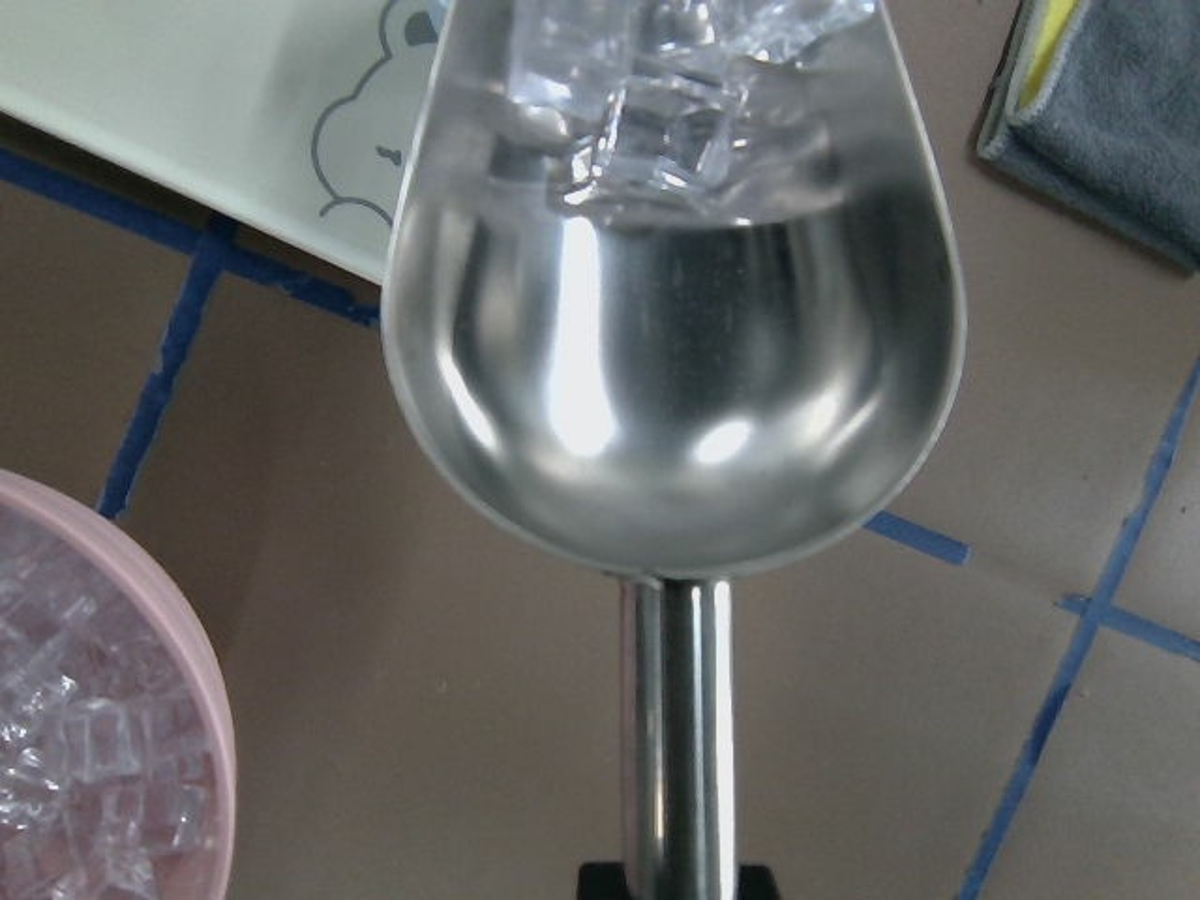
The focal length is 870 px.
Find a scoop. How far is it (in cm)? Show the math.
Location: (681, 402)
Opposite edges: (423, 446), (925, 457)
Apparent size = sqrt((925 - 423)^2 + (457 - 446)^2) = 502 px
Physical size ≈ 7.8 cm
Depth = focal length * physical size / apparent size = 870 * 7.8 / 502 = 13.5 cm
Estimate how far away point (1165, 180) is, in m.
0.351
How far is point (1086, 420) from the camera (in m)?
0.377
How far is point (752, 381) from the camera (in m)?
0.135
